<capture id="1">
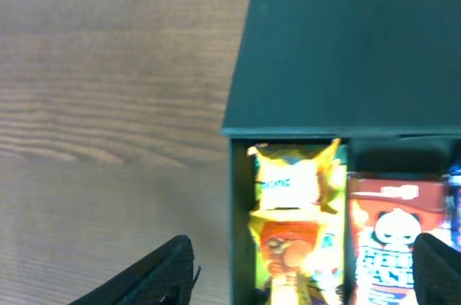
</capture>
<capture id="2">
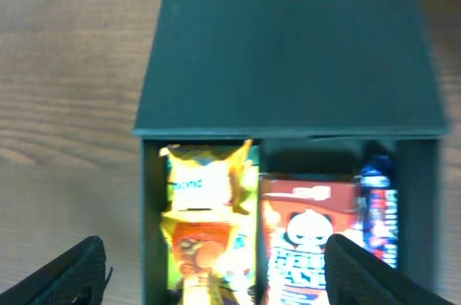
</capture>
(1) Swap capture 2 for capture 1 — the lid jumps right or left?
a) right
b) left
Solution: a
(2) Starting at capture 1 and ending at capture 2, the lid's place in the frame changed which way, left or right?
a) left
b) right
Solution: a
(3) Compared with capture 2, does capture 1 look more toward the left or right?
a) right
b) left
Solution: b
